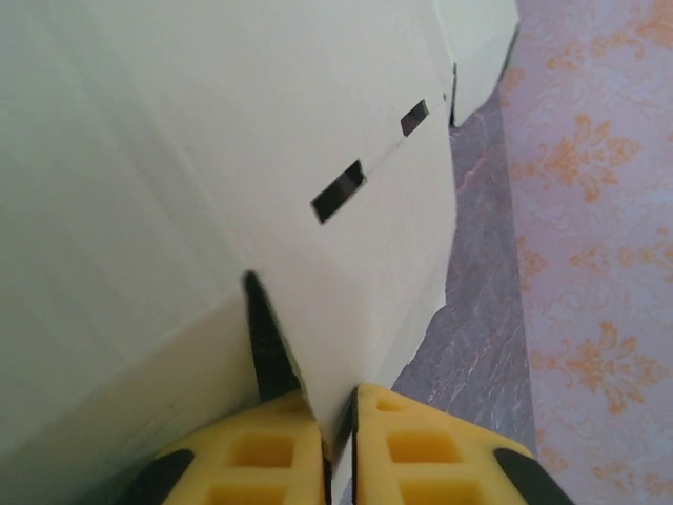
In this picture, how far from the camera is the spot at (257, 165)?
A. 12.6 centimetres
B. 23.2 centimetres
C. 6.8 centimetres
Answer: C.
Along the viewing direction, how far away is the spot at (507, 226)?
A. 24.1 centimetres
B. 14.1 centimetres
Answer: A.
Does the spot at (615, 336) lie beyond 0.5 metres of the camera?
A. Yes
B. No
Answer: B.
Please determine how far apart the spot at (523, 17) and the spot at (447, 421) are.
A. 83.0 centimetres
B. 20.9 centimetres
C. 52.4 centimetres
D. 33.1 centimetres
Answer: D.
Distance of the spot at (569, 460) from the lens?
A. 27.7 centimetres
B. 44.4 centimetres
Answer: A.
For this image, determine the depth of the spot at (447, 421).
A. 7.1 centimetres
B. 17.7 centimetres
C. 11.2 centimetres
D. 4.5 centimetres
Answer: A.
